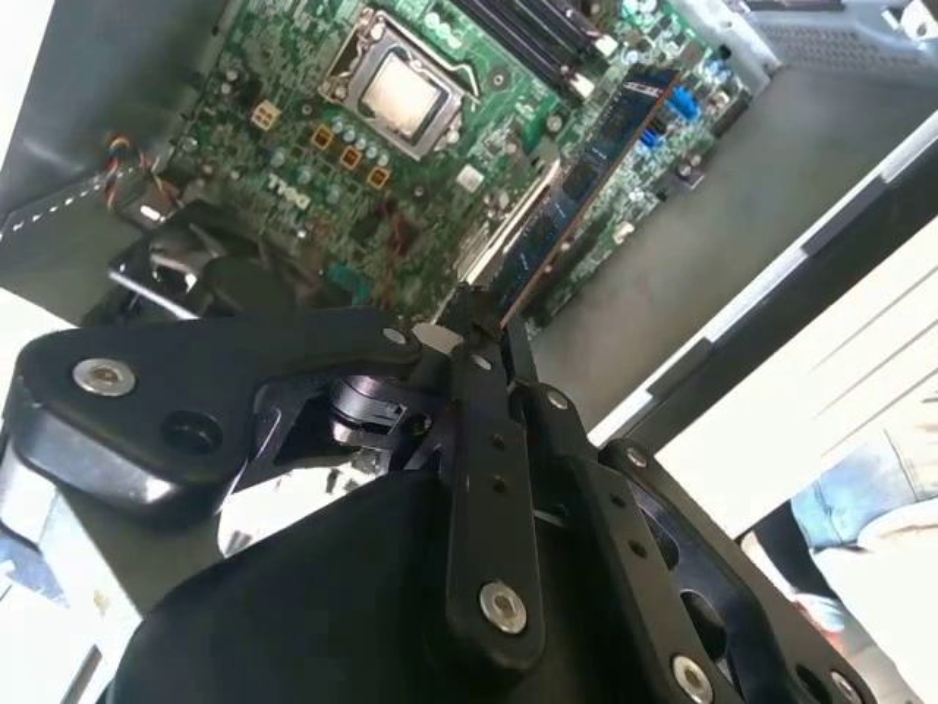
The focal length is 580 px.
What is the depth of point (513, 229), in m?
0.285
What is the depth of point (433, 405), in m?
0.113
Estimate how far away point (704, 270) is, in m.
0.282
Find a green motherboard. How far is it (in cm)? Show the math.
Position in the image: (392, 213)
Endpoints: (170, 162), (698, 162)
Apparent size = 698 - 170 = 528 px
True size ≈ 30.2 cm
Distance = focal length * true size / apparent size = 580 * 30.2 / 528 = 33.2 cm
